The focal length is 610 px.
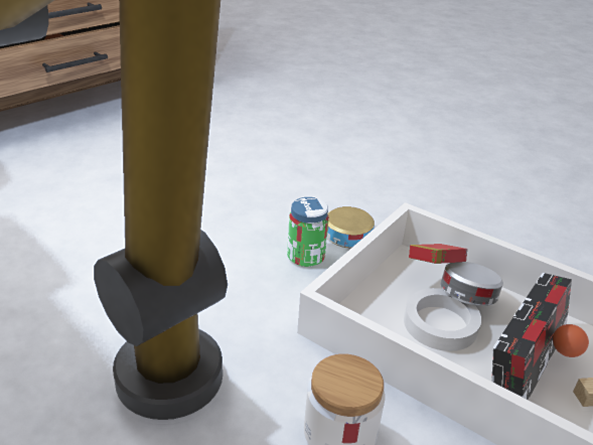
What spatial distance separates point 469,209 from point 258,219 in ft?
1.317

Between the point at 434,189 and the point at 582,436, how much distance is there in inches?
25.07

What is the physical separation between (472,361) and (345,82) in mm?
1035

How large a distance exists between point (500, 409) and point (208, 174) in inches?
28.77

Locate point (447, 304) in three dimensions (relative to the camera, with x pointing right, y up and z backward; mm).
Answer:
(224, -122, -912)

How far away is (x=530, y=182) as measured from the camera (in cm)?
126.1

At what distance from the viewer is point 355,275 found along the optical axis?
3.037 ft

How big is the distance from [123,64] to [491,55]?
1672 millimetres

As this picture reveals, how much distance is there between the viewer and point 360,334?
0.783 metres

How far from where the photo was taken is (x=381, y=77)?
1730 mm

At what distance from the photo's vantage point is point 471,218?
3.721ft

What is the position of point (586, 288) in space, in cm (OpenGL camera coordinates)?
(41.5, -9.4, -88.5)

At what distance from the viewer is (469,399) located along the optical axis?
0.720 metres

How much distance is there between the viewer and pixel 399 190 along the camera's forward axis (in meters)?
1.206

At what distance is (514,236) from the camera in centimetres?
109.5

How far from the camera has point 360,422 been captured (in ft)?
2.130

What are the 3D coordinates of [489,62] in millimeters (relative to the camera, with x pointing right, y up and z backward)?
(588, 486, -1876)
